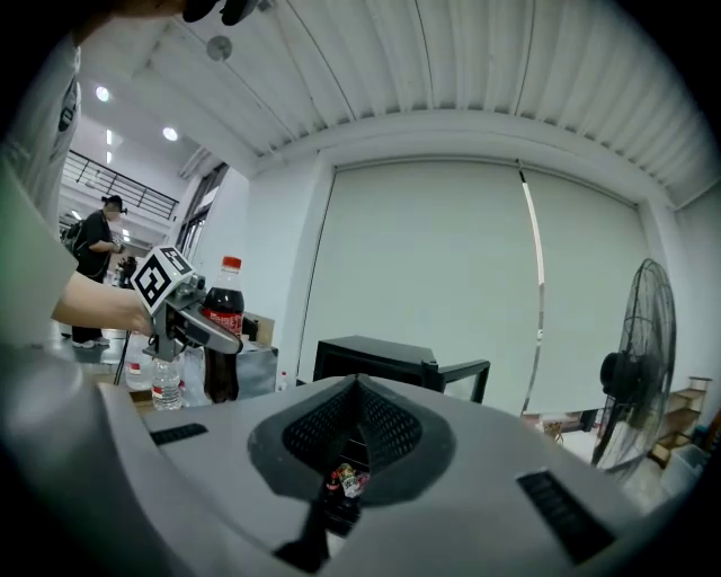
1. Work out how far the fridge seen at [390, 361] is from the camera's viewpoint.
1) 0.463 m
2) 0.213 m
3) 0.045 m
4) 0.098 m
1
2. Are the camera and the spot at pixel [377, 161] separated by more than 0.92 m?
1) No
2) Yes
2
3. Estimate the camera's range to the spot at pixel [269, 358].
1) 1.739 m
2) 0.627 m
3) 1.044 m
3
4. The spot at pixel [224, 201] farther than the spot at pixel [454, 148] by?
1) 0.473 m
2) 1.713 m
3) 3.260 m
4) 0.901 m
4
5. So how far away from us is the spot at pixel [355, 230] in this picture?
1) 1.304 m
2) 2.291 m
1
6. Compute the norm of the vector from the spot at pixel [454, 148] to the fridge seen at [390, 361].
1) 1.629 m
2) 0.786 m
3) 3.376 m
1
